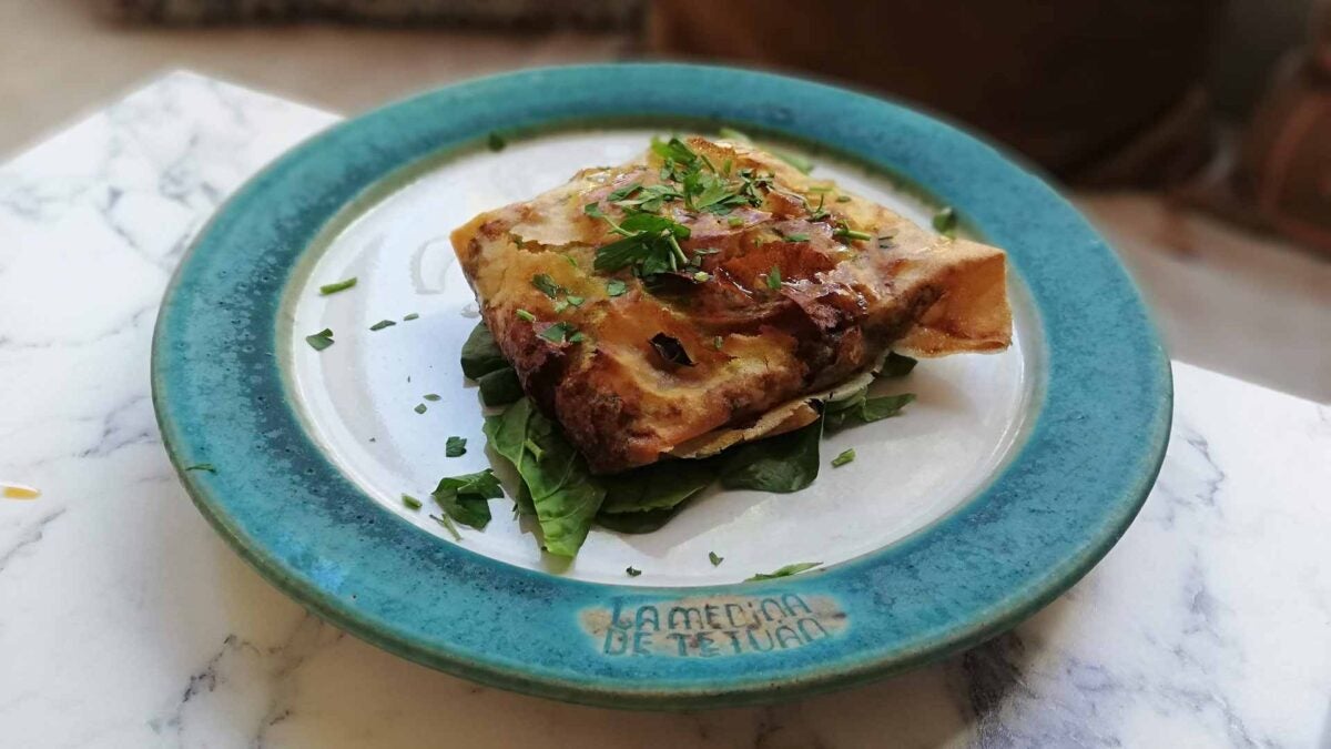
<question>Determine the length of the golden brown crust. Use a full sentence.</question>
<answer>Judging from the image, the golden brown crust is about 13 cm long.</answer>
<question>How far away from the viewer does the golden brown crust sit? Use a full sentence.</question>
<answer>The distance between the camera and the golden brown crust comes out to 43 cm.</answer>
